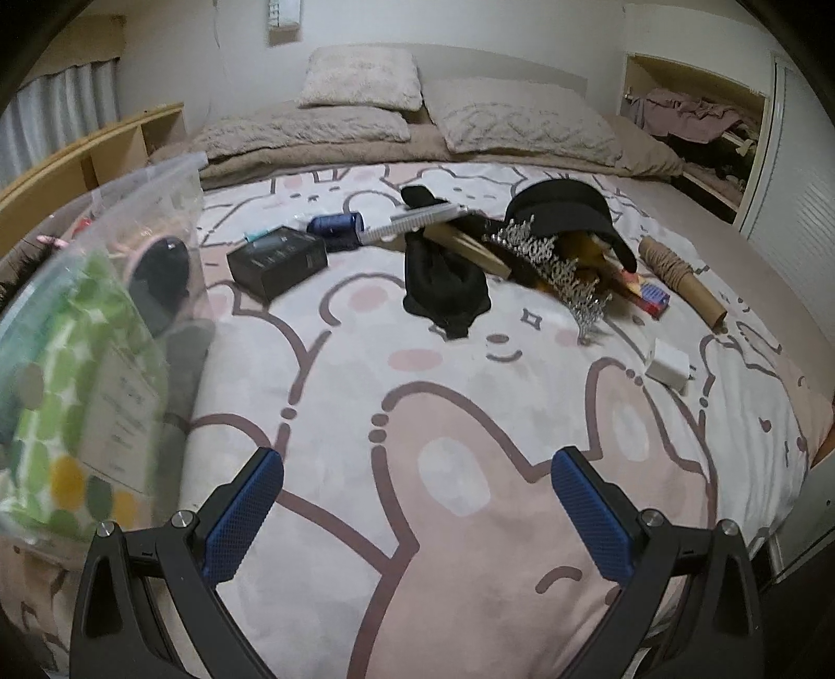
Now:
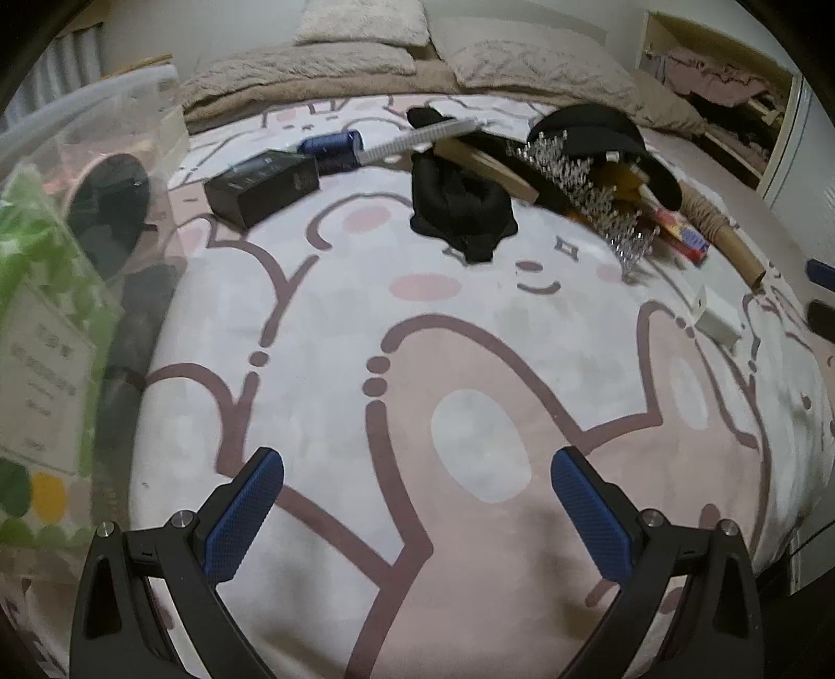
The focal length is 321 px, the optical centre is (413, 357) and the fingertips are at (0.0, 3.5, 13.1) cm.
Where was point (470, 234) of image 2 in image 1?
[450, 314]
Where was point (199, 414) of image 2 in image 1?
[242, 454]
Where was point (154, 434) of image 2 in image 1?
[202, 468]
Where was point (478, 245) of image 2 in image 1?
[456, 324]
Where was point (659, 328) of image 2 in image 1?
[609, 380]
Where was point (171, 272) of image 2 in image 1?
[204, 334]
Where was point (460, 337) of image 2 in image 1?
[441, 398]
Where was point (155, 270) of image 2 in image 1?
[190, 331]
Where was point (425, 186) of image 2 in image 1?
[415, 268]
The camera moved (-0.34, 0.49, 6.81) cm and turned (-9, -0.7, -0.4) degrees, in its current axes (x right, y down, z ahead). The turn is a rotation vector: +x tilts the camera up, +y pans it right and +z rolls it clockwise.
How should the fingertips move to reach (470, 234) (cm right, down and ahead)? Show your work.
Match in image 1: (450, 314)
Lens distortion: too large to triangulate
Estimated depth ≈ 24.4 cm
Right of the camera ≈ 4.6 cm
Down from the camera ≈ -10.0 cm
Offset = (right, down, depth) − fingertips = (4.6, -10.0, 24.4) − (0.0, 3.5, 13.1) = (4.6, -13.5, 11.3) cm
Is that point where the fingertips would close? no
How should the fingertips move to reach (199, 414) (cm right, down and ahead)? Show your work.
Match in image 1: (242, 454)
Lens distortion: too large to triangulate
Estimated depth ≈ 15.8 cm
Right of the camera ≈ -12.8 cm
Down from the camera ≈ 3.4 cm
Offset = (right, down, depth) − fingertips = (-12.8, 3.4, 15.8) − (0.0, 3.5, 13.1) = (-12.8, -0.1, 2.7) cm
Is that point where the fingertips would close? no
